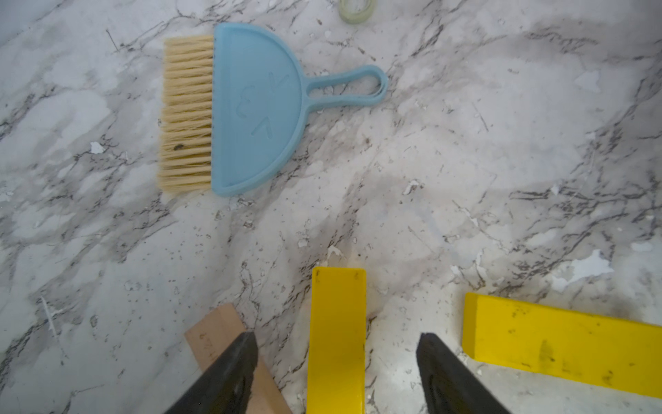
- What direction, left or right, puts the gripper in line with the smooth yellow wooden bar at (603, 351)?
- Right.
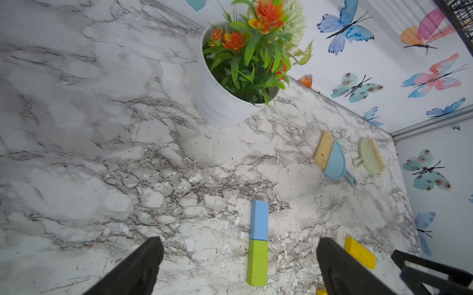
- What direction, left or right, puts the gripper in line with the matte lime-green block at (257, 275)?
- Right.
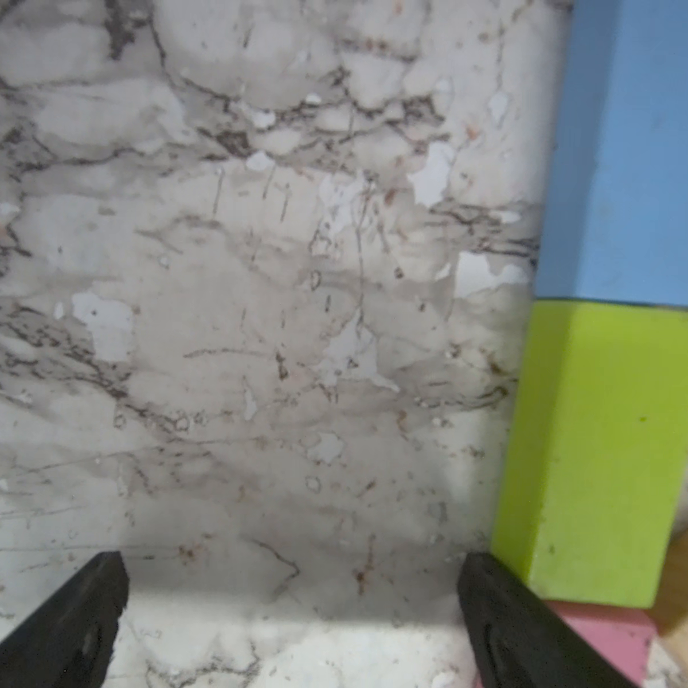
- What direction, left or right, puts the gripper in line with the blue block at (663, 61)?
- Right.
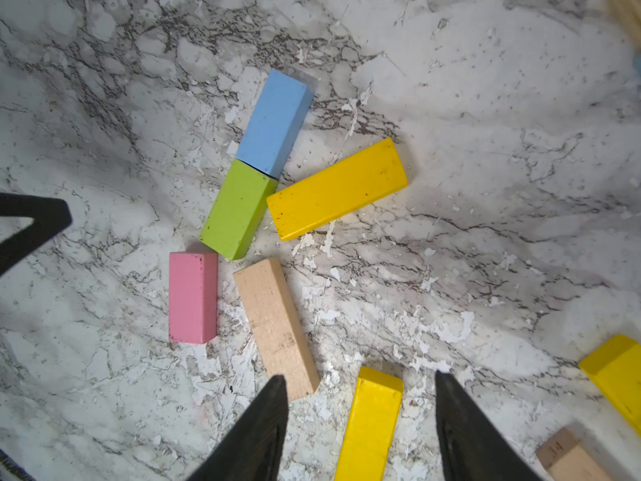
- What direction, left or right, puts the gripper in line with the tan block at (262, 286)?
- Left.
